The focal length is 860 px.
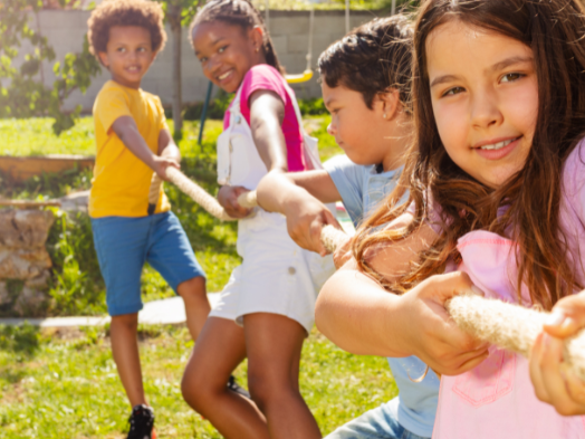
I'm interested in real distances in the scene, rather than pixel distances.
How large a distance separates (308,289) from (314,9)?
11.4 meters

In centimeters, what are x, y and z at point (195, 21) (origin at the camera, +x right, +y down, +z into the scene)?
(-37, -77, 334)

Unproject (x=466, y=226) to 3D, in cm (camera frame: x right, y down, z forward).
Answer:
(30, 1, 147)

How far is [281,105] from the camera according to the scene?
2.87 meters

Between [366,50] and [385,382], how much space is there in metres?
2.56

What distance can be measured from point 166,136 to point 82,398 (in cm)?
145

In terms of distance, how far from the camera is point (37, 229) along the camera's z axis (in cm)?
621

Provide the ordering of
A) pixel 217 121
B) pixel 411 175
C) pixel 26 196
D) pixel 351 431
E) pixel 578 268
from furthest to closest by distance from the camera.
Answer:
pixel 217 121, pixel 26 196, pixel 351 431, pixel 411 175, pixel 578 268

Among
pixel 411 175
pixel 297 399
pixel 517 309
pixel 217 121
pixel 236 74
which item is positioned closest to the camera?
pixel 517 309

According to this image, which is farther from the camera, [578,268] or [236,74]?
[236,74]

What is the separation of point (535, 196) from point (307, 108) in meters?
10.6

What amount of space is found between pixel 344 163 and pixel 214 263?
4.47 meters

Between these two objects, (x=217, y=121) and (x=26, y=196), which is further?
(x=217, y=121)

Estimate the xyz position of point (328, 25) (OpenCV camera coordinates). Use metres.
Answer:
(0.56, -2.96, 12.97)

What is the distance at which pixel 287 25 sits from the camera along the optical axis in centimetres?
1290

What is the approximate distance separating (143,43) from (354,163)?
2.16 meters

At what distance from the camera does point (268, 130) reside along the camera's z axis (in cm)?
275

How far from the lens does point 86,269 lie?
6.36 metres

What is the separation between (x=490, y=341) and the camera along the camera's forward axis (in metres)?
0.96

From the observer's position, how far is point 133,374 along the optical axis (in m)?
3.89

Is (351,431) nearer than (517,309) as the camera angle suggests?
No

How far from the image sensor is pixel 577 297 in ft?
2.58

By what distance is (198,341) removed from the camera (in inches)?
118
